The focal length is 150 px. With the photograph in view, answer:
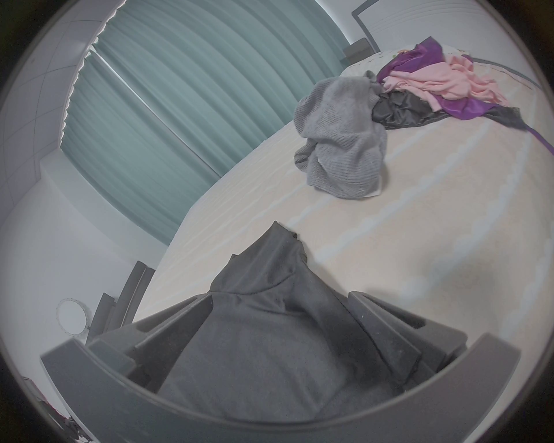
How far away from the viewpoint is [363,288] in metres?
0.108

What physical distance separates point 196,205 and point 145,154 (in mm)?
925

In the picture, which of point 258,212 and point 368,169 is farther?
point 258,212

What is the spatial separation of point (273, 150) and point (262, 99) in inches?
32.47

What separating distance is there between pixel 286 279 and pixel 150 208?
226.4 centimetres

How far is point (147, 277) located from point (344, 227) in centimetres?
256.0

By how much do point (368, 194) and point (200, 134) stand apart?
4.879 ft

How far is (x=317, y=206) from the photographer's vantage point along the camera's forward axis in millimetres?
207

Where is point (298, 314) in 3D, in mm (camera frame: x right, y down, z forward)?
(20, 83, 120)

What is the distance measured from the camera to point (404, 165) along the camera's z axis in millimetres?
149

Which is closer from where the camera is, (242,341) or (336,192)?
(242,341)

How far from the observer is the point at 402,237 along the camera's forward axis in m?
0.110

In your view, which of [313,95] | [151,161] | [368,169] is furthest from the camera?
[151,161]

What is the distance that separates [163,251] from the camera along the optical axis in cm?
200.5

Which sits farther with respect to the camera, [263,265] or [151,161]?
[151,161]

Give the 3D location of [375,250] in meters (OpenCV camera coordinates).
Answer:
(0.091, 0.026, 0.121)

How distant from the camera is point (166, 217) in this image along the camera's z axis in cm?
173.2

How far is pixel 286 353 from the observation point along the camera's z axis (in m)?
0.106

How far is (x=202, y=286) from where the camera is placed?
0.892ft

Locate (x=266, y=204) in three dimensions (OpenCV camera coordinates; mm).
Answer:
(-22, -36, 312)

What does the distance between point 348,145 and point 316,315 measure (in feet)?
0.547

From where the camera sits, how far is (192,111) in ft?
3.300

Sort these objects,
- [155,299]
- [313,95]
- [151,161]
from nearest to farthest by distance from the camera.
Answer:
[313,95] < [155,299] < [151,161]
